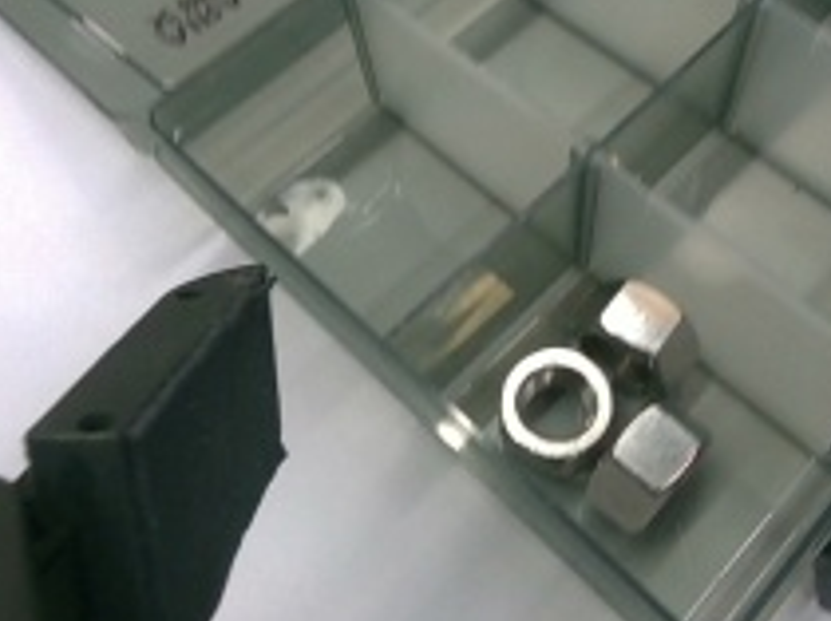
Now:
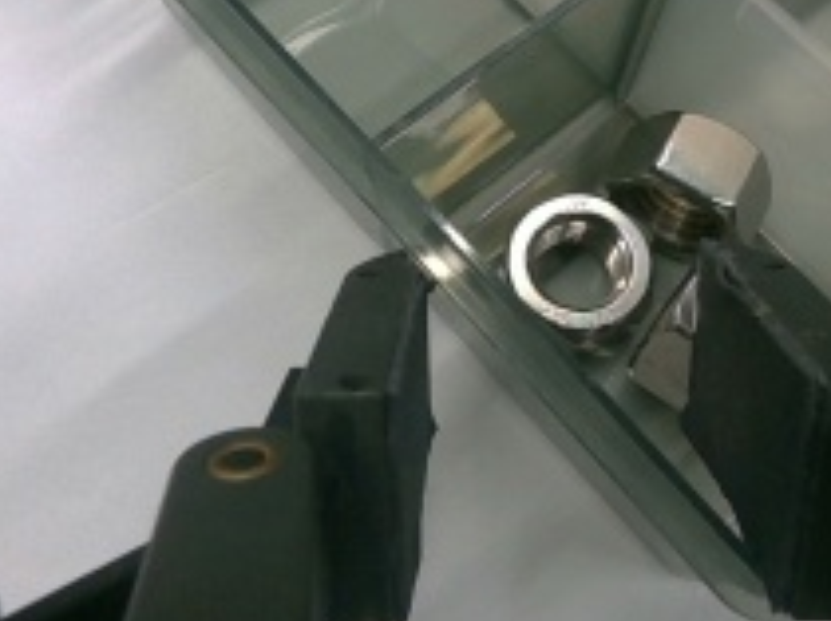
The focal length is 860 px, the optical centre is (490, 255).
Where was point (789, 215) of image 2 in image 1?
[717, 351]
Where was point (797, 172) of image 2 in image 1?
[711, 311]
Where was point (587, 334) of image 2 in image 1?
[567, 462]
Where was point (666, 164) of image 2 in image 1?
[609, 326]
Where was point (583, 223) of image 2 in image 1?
[553, 374]
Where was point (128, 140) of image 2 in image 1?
hidden
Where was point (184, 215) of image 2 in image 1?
hidden
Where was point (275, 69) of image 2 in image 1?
[314, 278]
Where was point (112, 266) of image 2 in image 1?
hidden
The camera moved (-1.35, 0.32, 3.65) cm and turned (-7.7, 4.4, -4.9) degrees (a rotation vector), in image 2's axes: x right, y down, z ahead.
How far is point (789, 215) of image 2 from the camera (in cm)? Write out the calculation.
In image 1: (717, 351)
Lens distortion: small
Corrected for the turn = (717, 351) rotated by (7.7, -4.4, 4.9) degrees = (642, 250)
Parallax in x = 642 − 789 = -147 px
Pixels from centre = 642 − 490 = 152 px
Depth = (focal length × move right − pixels from centre × move ahead) ÷ parallax = (860 × (-1.35) − 152 × 3.65) ÷ (-147) = (-1161 − 554.8) ÷ (-147) = -1715.8 ÷ (-147) = 11.7 cm
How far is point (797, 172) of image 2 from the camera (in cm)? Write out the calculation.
In image 1: (711, 311)
Lens distortion: small
Corrected for the turn = (711, 311) rotated by (7.7, -4.4, 4.9) degrees = (641, 211)
Parallax in x = 641 − 797 = -156 px
Pixels from centre = 641 − 490 = 151 px
Depth = (focal length × move right − pixels from centre × move ahead) ÷ parallax = (860 × (-1.35) − 151 × 3.65) ÷ (-156) = (-1161 − 551.15) ÷ (-156) = -1712.15 ÷ (-156) = 11.0 cm
